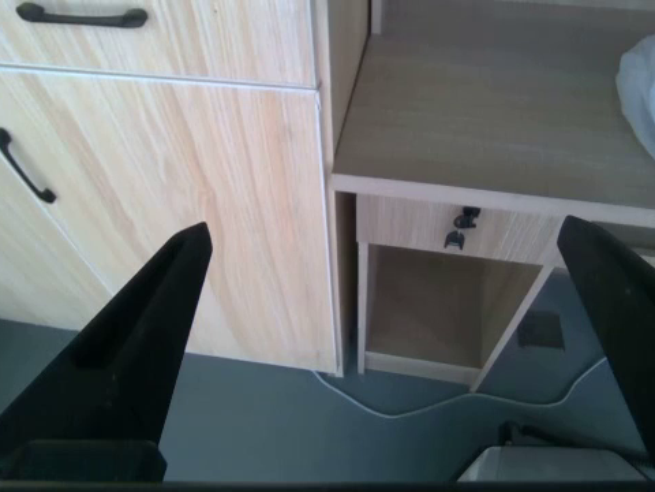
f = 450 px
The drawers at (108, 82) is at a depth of 50cm.
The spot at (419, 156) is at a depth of 56cm.
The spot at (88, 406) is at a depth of 7cm.
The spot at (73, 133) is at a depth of 58cm.
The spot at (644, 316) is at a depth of 9cm.
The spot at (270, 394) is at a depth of 113cm.
